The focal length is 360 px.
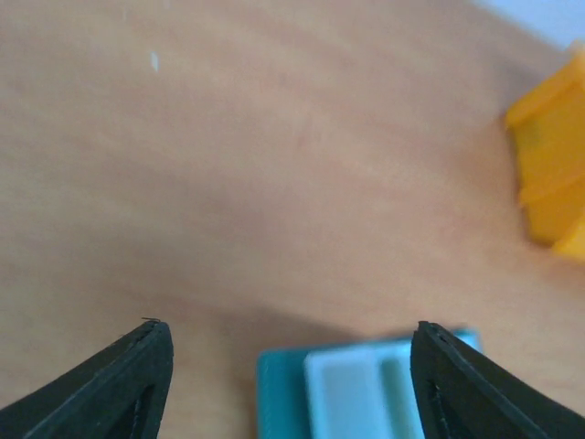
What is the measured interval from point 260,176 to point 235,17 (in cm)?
14.2

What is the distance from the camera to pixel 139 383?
0.077m

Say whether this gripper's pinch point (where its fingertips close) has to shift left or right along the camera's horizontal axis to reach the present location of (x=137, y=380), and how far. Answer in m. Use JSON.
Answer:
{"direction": "left", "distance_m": 0.033}

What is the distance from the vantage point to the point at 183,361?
0.555 ft

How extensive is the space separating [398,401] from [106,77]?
251mm

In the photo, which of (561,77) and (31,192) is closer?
(31,192)

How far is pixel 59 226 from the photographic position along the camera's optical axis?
174mm

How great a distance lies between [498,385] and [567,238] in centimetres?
26.0

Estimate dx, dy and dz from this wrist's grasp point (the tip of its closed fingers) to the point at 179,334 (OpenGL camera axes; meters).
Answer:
(-0.054, -0.023, -0.078)

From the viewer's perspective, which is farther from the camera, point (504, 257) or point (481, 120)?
point (481, 120)

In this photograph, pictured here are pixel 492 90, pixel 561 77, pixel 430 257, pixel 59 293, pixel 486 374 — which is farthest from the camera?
pixel 492 90

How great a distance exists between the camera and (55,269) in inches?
6.54

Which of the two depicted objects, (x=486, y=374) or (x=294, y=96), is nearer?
(x=486, y=374)

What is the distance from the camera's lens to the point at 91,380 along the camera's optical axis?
0.062 metres

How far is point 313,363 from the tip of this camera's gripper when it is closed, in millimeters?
67

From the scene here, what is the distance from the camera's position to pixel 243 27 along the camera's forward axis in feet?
0.907

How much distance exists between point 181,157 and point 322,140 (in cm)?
10.0

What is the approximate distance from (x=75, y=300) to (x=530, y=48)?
55.0 cm

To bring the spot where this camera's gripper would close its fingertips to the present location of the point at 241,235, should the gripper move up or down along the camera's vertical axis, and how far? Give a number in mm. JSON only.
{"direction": "up", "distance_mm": 23}

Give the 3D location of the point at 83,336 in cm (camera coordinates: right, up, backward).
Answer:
(-9.3, -5.4, -15.9)

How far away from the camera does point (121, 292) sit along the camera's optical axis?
0.172m

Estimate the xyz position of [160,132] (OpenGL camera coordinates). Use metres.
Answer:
(-0.078, 0.051, -0.214)

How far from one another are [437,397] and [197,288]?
13.3 centimetres

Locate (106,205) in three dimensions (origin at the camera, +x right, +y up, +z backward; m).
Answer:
(-0.096, 0.006, -0.186)

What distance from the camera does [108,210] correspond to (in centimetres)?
18.5

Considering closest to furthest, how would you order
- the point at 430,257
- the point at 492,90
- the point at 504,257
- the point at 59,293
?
the point at 59,293, the point at 430,257, the point at 504,257, the point at 492,90

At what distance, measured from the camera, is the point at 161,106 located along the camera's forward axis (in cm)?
22.2
